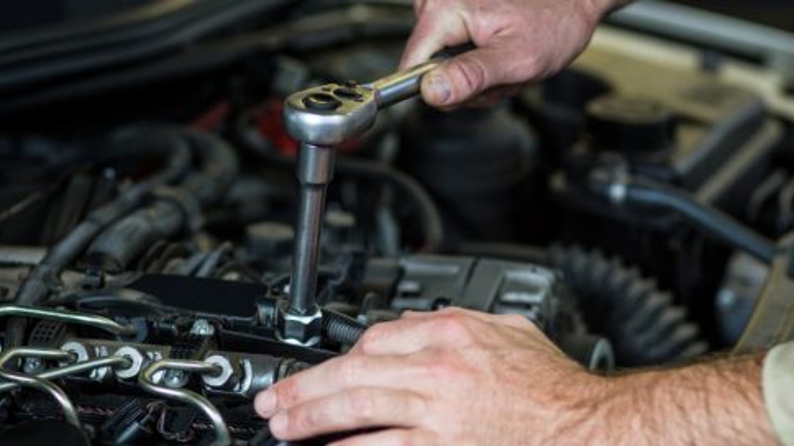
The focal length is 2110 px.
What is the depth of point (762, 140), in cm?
186.8
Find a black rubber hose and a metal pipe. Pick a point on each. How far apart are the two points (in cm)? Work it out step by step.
Black rubber hose: pixel (614, 302), depth ≈ 158.5 cm
Metal pipe: pixel (31, 314), depth ≈ 122.2 cm
Offset across the image ≈ 38.0 cm
Depth offset = 158.5 - 122.2 = 36.3 cm
Total distance = √(offset across the image² + depth offset²) = √(38.0² + 36.3²) = 52.6 cm
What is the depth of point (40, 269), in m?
1.316
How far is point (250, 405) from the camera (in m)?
1.201
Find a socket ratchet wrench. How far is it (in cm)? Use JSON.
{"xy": [315, 171], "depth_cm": 119.7}
